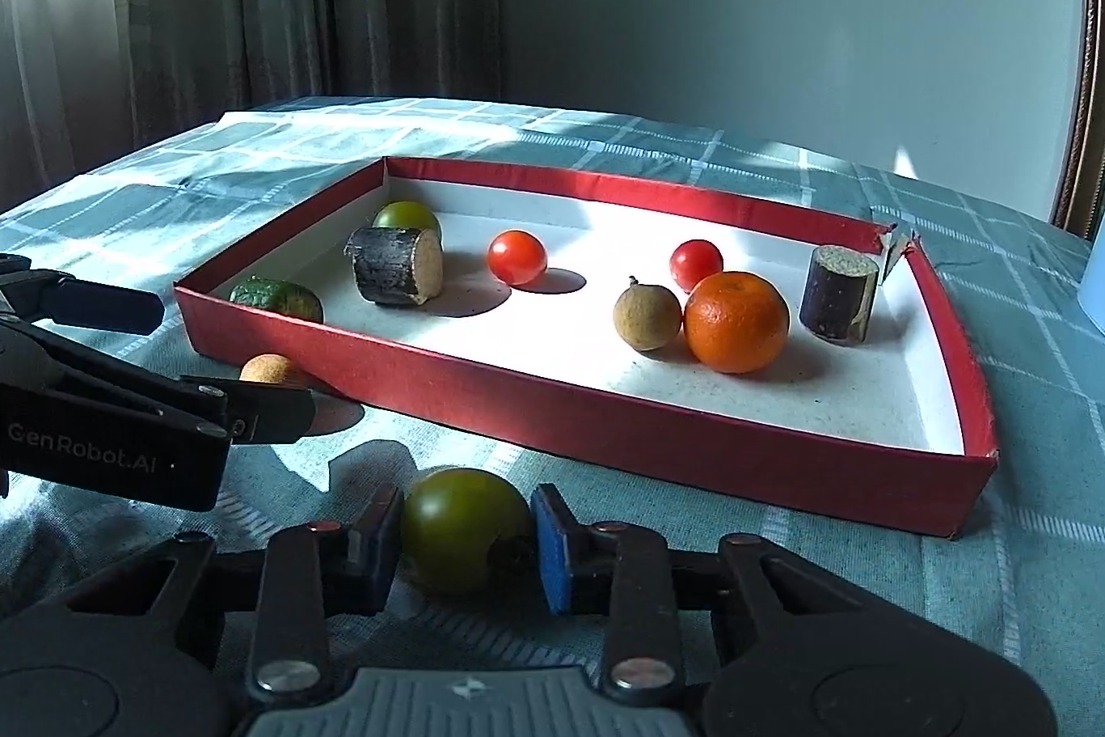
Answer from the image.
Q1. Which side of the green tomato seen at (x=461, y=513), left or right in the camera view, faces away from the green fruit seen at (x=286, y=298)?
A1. right

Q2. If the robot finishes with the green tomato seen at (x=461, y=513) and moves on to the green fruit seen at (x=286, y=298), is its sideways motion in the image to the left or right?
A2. left

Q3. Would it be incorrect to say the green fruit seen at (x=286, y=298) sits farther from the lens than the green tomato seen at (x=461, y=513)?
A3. no

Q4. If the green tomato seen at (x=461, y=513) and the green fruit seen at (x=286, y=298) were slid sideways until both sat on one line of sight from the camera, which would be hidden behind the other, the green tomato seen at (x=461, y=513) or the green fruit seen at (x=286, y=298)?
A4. the green fruit

